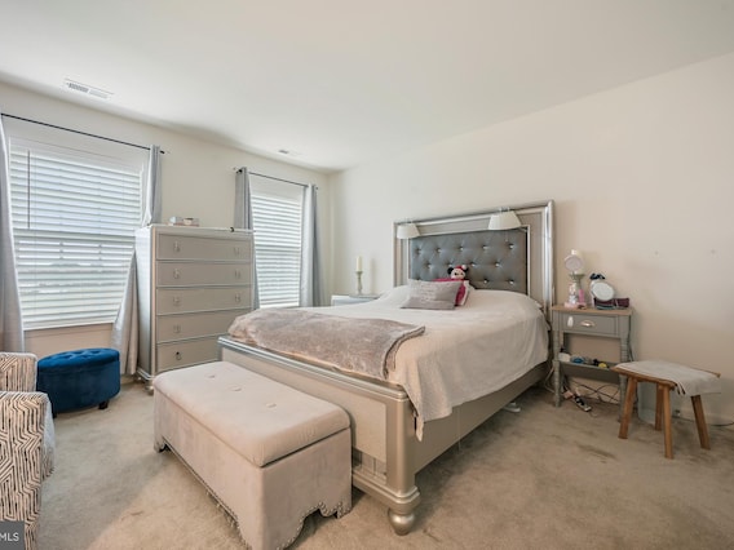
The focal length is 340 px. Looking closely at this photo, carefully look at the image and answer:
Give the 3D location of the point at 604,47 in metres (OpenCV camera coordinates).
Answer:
(1.62, -1.57, 2.45)

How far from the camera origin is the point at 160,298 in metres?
3.06

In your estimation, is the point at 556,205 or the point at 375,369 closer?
the point at 375,369

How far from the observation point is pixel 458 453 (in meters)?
2.14

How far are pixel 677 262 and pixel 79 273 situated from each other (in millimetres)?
5157

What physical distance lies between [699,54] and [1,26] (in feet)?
15.6

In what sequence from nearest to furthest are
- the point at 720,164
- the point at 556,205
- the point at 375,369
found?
1. the point at 375,369
2. the point at 720,164
3. the point at 556,205

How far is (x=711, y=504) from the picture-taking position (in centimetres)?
171

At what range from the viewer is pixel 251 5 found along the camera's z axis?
1985 millimetres

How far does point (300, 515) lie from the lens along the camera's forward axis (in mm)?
1353

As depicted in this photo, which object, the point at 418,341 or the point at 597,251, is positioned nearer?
the point at 418,341

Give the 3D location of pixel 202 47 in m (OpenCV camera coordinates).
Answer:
(-1.16, -1.59, 2.31)

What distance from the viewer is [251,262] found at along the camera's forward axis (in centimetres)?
375

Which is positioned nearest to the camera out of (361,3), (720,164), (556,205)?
(361,3)

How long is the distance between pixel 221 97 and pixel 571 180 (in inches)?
129

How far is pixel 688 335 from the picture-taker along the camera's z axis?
272cm

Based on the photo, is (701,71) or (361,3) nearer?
(361,3)

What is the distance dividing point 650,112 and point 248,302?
13.2 feet

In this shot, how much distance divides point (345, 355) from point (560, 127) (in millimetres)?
3023

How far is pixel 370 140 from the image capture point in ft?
13.2

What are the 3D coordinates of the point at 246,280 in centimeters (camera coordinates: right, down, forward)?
(-135, 6, 369)

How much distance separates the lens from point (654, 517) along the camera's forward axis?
1.61m

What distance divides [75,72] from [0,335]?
219 centimetres
